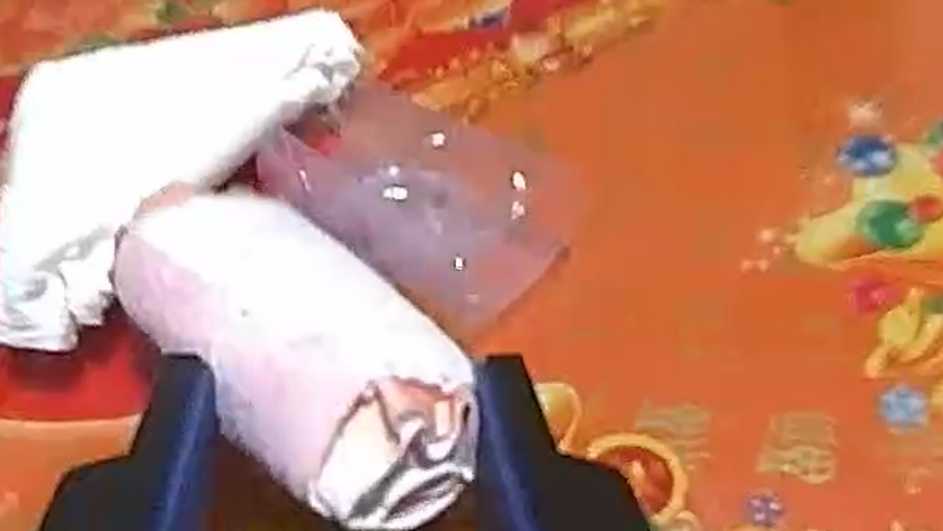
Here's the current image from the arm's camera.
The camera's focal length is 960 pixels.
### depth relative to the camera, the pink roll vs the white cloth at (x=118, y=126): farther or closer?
closer

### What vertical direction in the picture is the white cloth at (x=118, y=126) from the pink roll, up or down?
up

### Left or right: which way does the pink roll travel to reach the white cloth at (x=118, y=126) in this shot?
left

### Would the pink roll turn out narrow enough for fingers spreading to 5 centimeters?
yes

